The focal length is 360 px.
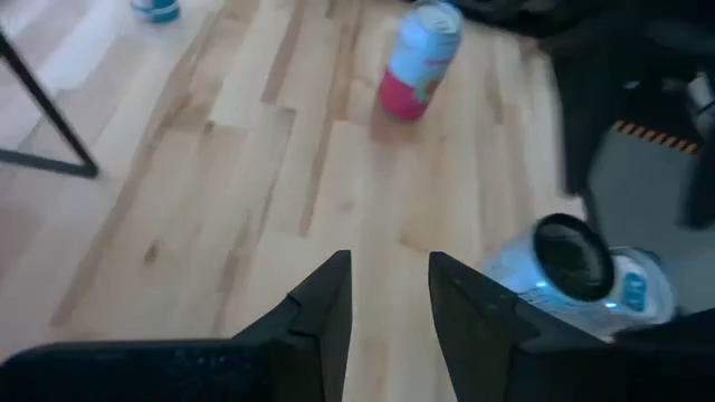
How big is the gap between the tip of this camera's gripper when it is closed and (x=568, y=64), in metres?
0.138

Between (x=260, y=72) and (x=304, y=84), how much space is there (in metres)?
0.054

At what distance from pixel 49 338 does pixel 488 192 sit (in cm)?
42.6

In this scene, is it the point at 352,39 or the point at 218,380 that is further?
the point at 352,39

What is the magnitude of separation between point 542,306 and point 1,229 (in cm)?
40.9

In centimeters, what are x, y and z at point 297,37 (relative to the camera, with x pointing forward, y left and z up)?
(48.3, 8.4, 22.4)

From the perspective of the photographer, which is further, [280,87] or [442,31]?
[280,87]

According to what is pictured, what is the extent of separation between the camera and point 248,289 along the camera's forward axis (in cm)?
31.2

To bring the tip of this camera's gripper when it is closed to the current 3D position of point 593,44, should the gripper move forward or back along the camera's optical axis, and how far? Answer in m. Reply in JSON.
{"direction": "forward", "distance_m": 0.041}

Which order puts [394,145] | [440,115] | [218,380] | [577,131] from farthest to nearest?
[440,115] > [394,145] > [577,131] > [218,380]

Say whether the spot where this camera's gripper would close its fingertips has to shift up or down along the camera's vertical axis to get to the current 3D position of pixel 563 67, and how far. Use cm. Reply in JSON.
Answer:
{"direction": "up", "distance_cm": 8.6}

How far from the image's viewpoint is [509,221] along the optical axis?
40.8 centimetres

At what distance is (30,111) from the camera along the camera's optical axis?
0.348m

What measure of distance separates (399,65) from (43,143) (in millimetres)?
355

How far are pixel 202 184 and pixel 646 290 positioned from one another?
0.367 meters

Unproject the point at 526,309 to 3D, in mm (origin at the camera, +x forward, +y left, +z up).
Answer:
(70, -32, -20)

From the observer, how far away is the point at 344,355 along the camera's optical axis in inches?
3.47

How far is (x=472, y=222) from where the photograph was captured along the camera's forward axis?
1.300 ft

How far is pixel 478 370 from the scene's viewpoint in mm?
72

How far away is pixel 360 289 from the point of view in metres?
0.333

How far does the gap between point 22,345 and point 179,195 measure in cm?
15.4

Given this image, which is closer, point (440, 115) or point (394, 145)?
point (394, 145)

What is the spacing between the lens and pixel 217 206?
0.342 metres

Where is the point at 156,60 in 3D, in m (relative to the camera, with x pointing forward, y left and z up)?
(0.412, 0.234, 0.165)

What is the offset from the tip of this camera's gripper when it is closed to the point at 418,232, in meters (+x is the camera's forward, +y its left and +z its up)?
(0.266, -0.050, -0.010)

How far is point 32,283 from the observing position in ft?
0.915

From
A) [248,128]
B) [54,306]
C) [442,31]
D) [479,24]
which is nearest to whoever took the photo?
[54,306]
